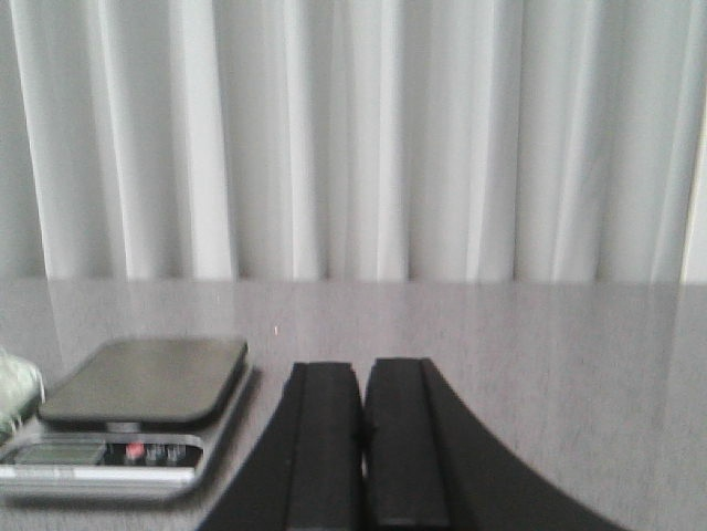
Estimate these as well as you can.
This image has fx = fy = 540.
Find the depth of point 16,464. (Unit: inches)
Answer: Roughly 14.4 inches from the viewpoint.
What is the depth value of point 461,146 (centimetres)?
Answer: Its depth is about 78.2 centimetres.
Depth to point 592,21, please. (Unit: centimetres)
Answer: 70.5 centimetres from the camera.
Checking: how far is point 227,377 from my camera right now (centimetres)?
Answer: 44.7 centimetres from the camera.
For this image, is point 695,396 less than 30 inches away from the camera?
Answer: yes
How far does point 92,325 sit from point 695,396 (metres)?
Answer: Straight line: 0.645 metres.
